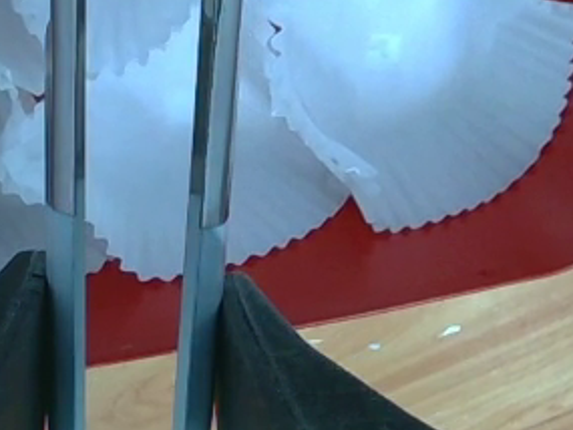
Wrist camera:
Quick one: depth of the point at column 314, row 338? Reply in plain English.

The point at column 314, row 338 lies at roughly 28.6 centimetres from the camera.

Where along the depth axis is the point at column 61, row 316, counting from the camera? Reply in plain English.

Measured from the camera, the point at column 61, row 316 is 12.2 centimetres away.

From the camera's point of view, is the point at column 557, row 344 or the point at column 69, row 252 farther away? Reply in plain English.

In terms of distance to the camera, between the point at column 69, row 252 and the point at column 557, row 344 the larger belongs to the point at column 557, row 344.

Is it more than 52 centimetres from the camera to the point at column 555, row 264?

nope

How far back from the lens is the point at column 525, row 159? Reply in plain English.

The camera is separated from the point at column 525, row 159 by 23.0 centimetres.

